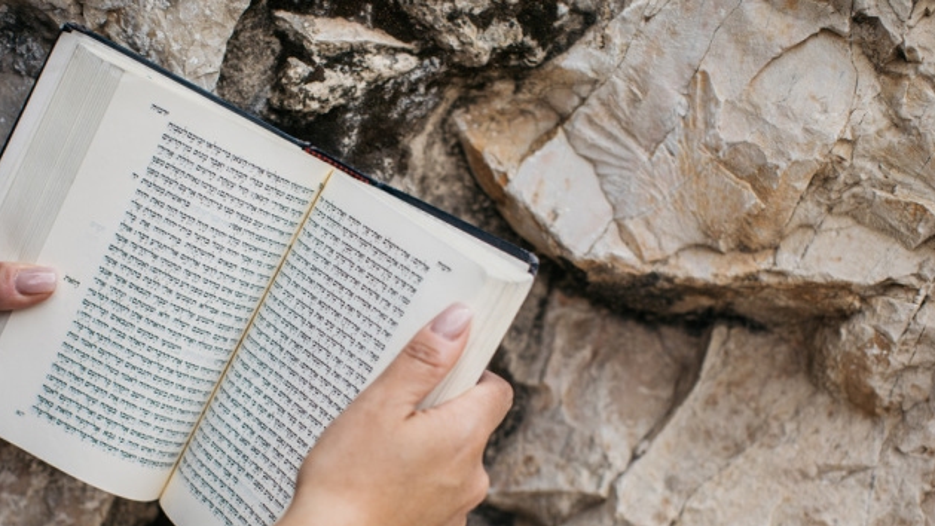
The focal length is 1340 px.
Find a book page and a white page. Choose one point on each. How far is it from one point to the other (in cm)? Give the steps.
Book page: at (147, 286), depth ≈ 64.9 cm
White page: at (85, 260), depth ≈ 65.2 cm
Gap in the image plane ≈ 3.3 cm
Depth gap = 65.2 - 64.9 = 0.3 cm
Distance = √(gap in the image plane² + depth gap²) = √(3.3² + 0.3²) = 3.3 cm
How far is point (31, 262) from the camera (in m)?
0.656
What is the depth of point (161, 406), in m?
0.662
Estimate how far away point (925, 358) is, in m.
0.693
